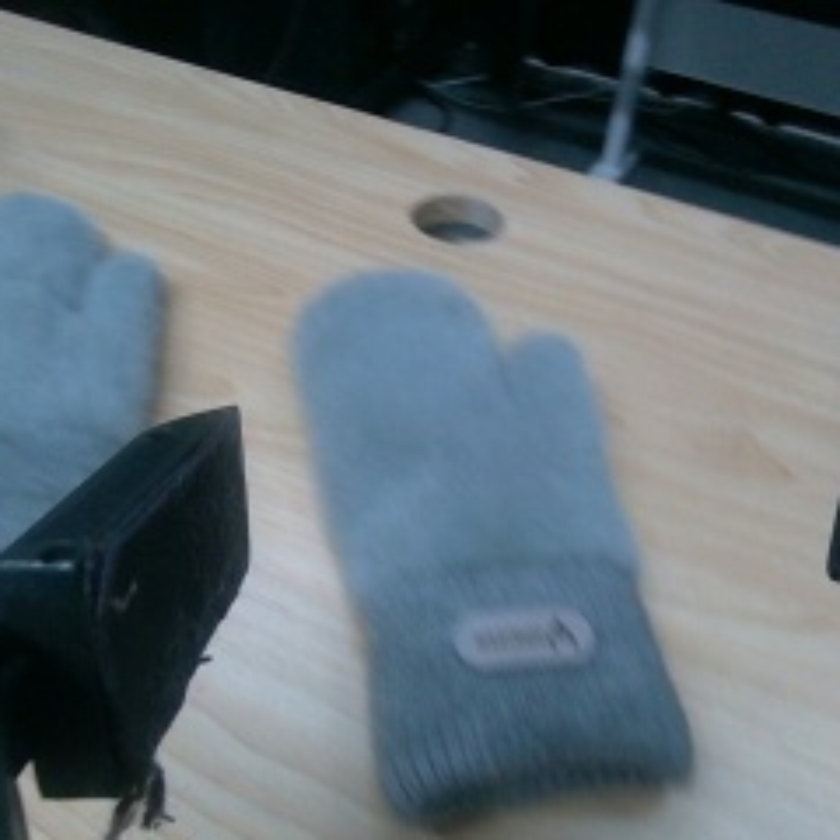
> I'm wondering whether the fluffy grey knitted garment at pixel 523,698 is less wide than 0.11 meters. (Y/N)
Y
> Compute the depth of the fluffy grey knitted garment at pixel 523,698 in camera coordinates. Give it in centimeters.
19 centimeters
